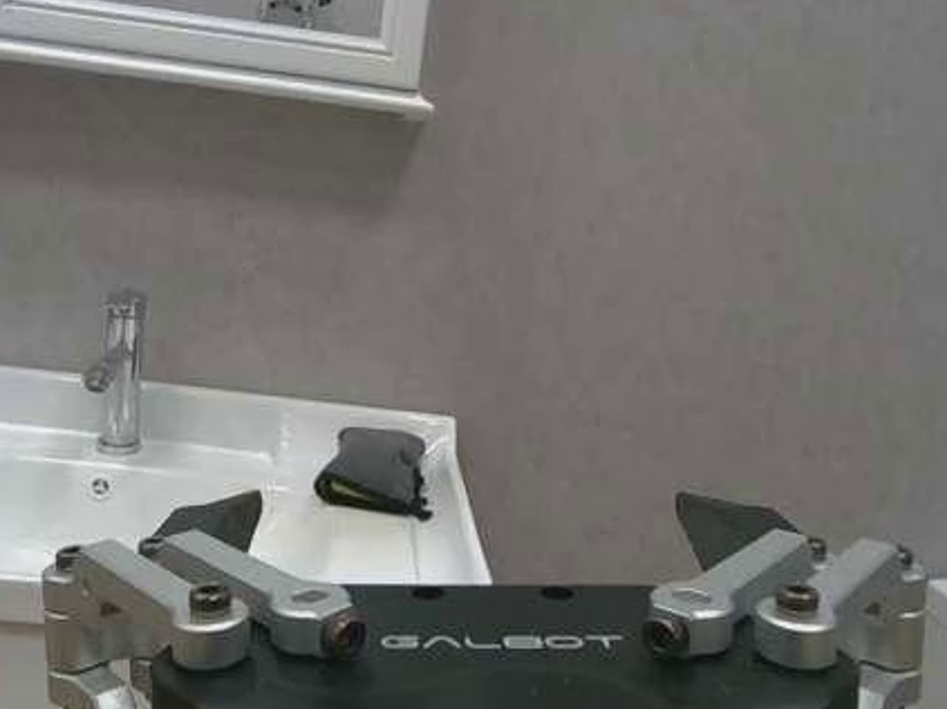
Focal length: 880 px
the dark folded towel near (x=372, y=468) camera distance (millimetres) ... 966
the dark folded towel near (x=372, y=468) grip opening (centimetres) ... 10.8
